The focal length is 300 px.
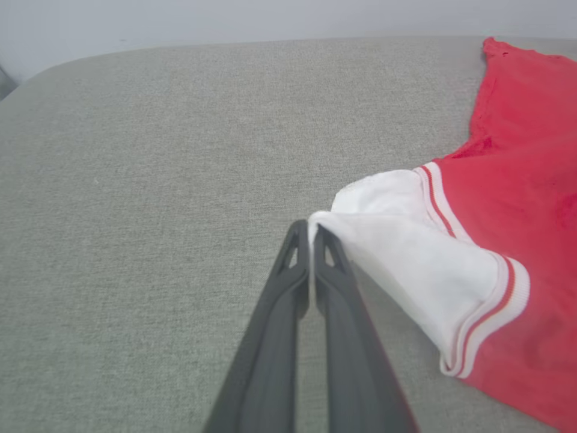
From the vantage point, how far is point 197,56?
371 millimetres

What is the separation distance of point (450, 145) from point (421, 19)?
45.8 cm

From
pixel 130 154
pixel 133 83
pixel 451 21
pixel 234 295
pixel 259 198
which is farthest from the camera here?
pixel 451 21

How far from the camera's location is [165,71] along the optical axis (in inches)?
13.75

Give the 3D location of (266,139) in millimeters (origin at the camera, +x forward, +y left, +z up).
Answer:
(252, 18, 66)

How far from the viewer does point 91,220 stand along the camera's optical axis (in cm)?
22.2

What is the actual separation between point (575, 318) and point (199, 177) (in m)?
0.25

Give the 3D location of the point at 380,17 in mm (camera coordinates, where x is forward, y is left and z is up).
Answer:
(530, -177, 384)

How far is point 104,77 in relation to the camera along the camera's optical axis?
35.9 centimetres

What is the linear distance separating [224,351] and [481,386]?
135 mm

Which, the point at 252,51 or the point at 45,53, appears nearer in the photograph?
the point at 252,51

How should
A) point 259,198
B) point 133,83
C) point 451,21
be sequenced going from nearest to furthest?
point 259,198 → point 133,83 → point 451,21

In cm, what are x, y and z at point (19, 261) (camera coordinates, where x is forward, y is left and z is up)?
(21.1, 17.7, -3.0)

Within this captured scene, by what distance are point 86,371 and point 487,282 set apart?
0.686ft

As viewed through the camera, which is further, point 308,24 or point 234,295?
point 308,24

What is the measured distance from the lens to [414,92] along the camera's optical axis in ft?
0.91

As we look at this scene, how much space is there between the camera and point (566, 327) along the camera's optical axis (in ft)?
0.43

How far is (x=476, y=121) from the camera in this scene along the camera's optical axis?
238 millimetres

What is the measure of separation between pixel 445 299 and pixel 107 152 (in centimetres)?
27.7

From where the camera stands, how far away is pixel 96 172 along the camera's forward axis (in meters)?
0.25

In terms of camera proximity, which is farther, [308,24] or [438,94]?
[308,24]

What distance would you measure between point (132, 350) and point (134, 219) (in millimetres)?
88

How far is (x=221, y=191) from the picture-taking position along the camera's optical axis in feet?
0.73
